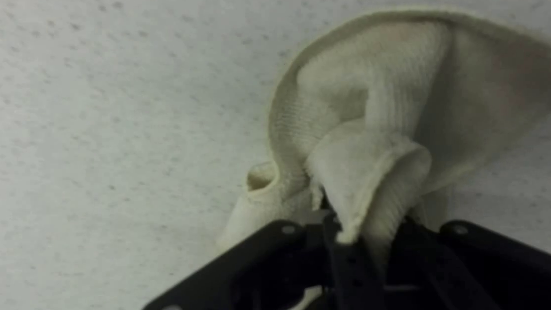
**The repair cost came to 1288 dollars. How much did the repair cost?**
1288 dollars.

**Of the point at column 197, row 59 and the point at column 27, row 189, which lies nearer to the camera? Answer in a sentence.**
Measured from the camera, the closer of the point at column 197, row 59 and the point at column 27, row 189 is the point at column 197, row 59.

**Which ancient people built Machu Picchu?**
The Inca built Machu Picchu.

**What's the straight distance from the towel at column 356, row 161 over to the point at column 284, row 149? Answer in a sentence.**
In the real scene, the towel at column 356, row 161 and the point at column 284, row 149 are separated by 1.8 in, point to point.

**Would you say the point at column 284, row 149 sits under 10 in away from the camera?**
Yes.

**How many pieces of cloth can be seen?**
There is one piece of cloth.

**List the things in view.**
A cream cloth, a black gripper and a speckled white surface.

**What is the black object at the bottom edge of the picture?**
It looks like the robot's gripper.

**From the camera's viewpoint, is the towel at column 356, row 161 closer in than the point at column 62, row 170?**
Yes.

